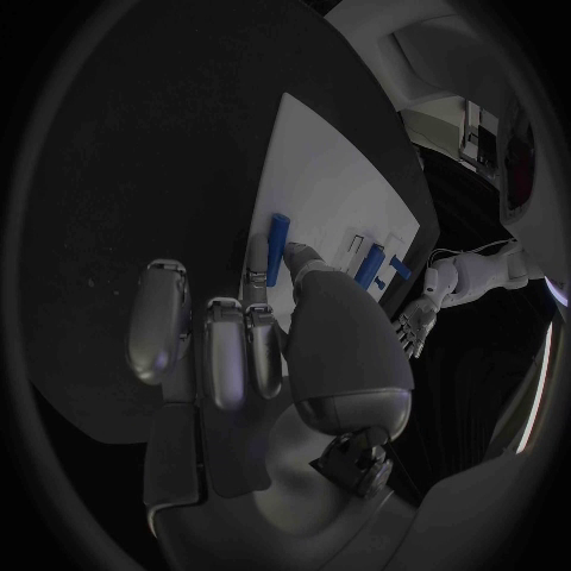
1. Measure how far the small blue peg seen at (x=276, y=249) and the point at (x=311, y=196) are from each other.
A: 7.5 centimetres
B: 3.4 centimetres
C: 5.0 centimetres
C
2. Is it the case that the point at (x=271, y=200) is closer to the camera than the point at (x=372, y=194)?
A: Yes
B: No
A
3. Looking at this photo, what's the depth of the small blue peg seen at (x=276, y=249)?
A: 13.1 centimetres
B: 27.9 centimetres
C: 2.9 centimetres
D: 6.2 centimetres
A
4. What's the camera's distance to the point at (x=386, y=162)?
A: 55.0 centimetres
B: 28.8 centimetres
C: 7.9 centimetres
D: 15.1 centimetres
D
